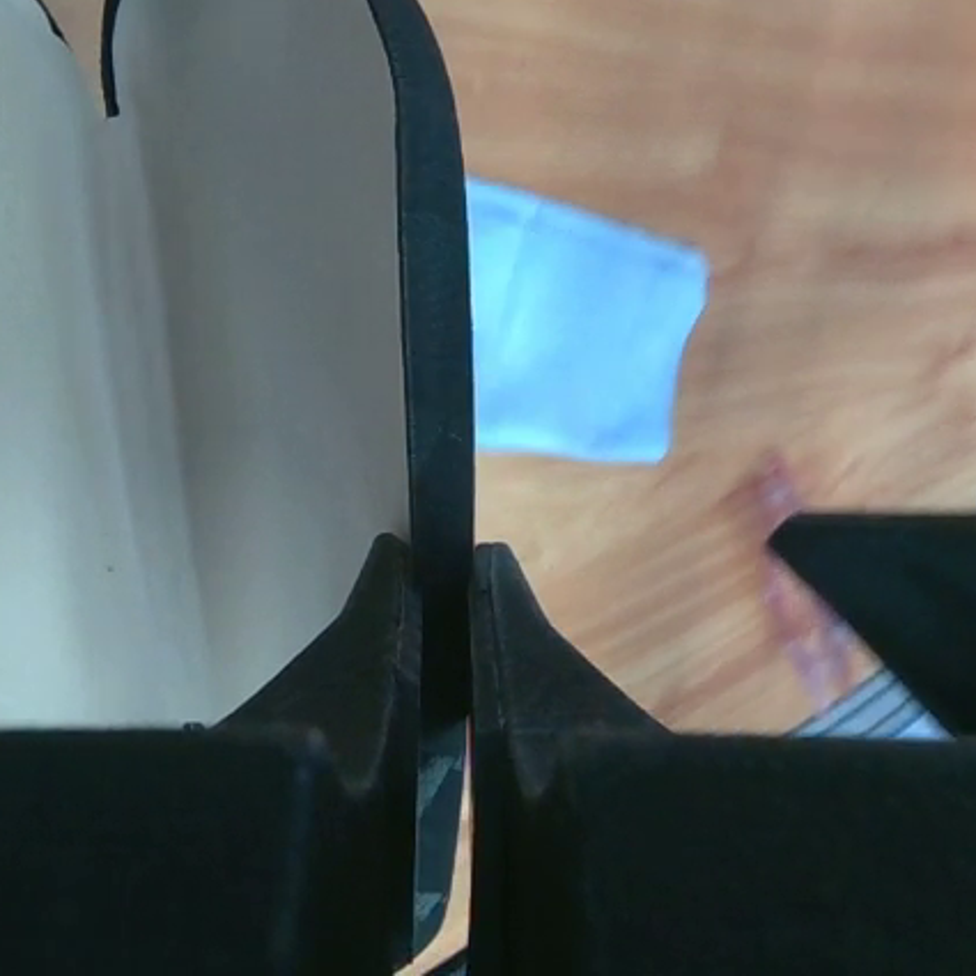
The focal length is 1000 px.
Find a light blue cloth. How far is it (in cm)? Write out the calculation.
Position in the image: (589, 288)
Edge pixels: (567, 455), (590, 215)
Size in the image = sqrt((590 - 567)^2 + (455 - 215)^2) = 241 px
Real size: about 7.1 cm
Depth = focal length * real size / size in the image = 1000 * 7.1 / 241 = 29.5 cm
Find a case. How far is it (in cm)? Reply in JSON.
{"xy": [47, 334], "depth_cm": 16.9}
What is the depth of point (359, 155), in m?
0.124
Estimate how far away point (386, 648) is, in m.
0.099
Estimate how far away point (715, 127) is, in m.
0.297
